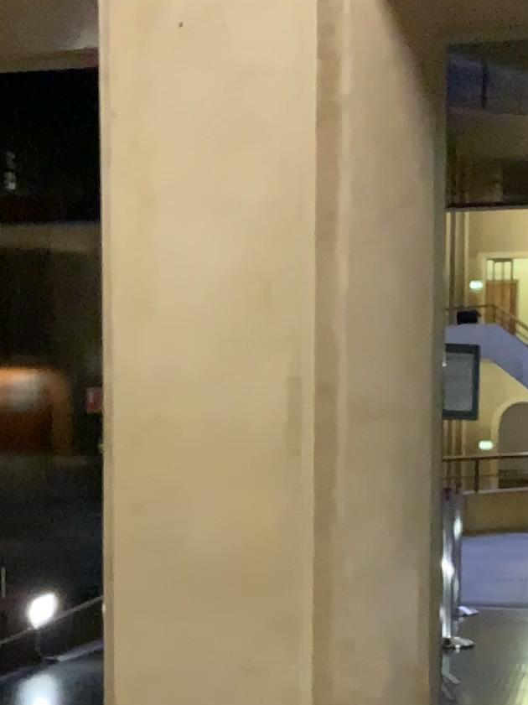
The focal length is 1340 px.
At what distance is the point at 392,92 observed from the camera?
4.04 metres

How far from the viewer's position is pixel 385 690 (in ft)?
13.0

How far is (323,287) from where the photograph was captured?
3.68 meters

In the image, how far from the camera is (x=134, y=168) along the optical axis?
369 centimetres

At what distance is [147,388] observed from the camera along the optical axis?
369 cm

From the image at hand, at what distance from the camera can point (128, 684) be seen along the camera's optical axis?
371 centimetres

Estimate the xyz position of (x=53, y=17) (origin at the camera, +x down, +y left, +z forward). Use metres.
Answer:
(-1.04, 0.66, 4.28)

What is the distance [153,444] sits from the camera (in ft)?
12.1

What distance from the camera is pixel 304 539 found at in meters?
3.62

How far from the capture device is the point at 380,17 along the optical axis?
3950mm
